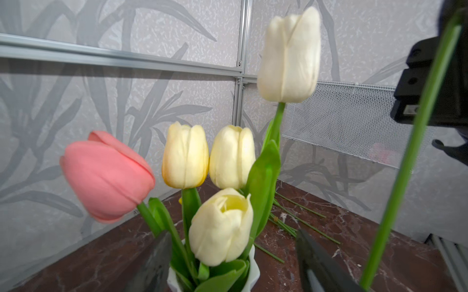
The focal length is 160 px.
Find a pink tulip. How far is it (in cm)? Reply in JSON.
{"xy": [106, 174], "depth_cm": 8.3}
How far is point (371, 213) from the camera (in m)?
0.57
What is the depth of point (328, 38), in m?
0.53
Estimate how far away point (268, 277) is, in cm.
35.4
